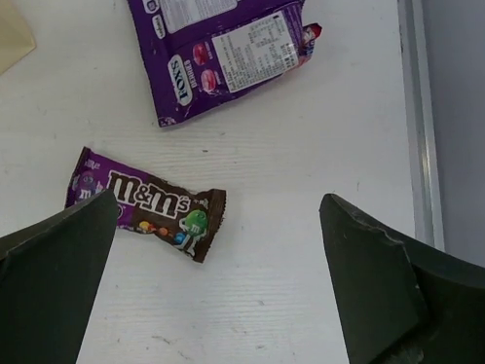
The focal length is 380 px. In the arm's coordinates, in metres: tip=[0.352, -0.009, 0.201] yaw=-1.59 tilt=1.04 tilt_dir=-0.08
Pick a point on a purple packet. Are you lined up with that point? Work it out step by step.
Purple packet: pixel (185, 217)
Spot straight below the gripper: (205, 209)
Offset right in the image ≈ -0.017 m
Offset up in the image ≈ -0.006 m
Image right, in the arm's axes = (cos(yaw), sin(yaw)) = (cos(-1.59), sin(-1.59)) = (-0.019, -1.000)
Image up, in the arm's axes = (-sin(yaw), cos(yaw)) = (1.000, -0.019)
Move = offset right * image right + offset up * image up = -0.017 * (-0.019, -1.000) + (-0.006) * (1.000, -0.019) = (-0.006, 0.017) m
New position = tip + move = (0.352, -0.009) + (-0.006, 0.017) = (0.346, 0.008) m
Distance to move = sqrt((-0.006)^2 + 0.017^2) = 0.018 m
Lined up (within 0.02 m)? 0.018 < 0.02, so yes
